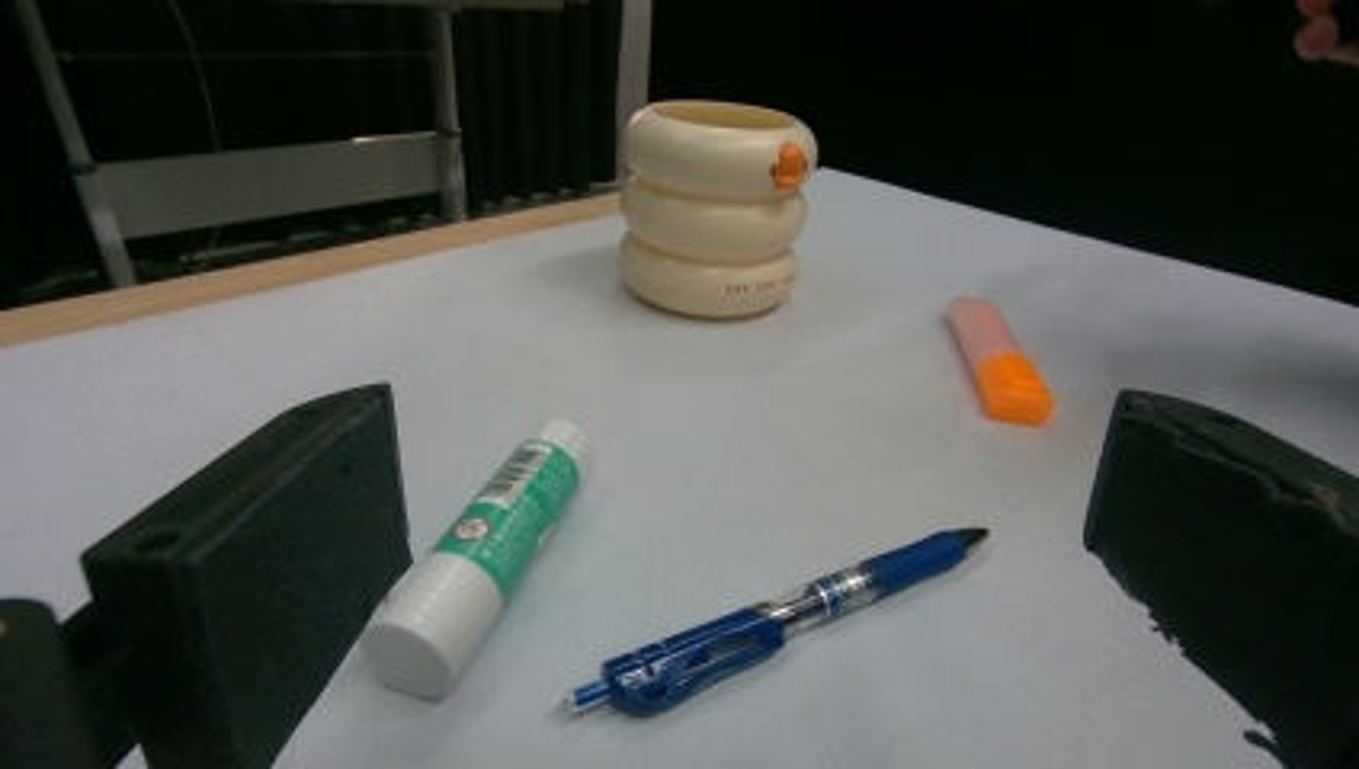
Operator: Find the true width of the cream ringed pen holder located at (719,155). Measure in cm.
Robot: 9.6
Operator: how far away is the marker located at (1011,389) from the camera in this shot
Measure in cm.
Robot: 30.8
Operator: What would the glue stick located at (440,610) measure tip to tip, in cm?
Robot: 9.6
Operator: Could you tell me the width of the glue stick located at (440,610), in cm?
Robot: 2.3
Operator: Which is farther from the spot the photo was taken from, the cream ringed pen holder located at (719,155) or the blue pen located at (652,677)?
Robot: cream ringed pen holder
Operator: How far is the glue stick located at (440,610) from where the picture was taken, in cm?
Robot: 16.9
